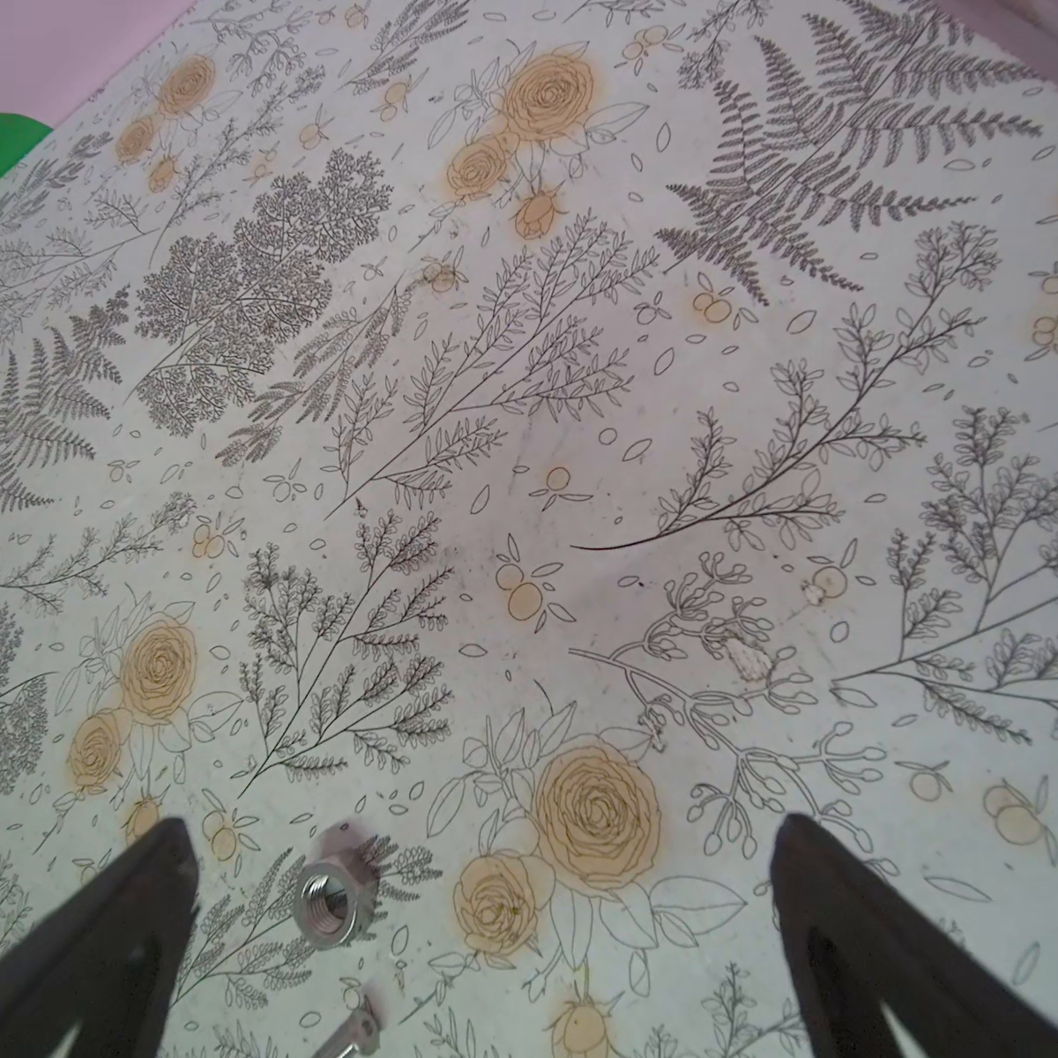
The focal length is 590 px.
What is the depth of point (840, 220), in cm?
20.6
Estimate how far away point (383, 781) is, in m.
0.21
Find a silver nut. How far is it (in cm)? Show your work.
Position in the image: (338, 883)
Opposite edges: (296, 921), (374, 875)
Apparent size = sqrt((374 - 296)**2 + (921 - 875)**2) = 91 px
True size ~ 2.8 cm
Depth = focal length * true size / apparent size = 590 * 2.8 / 91 = 18.2 cm
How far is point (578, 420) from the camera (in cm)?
21.8
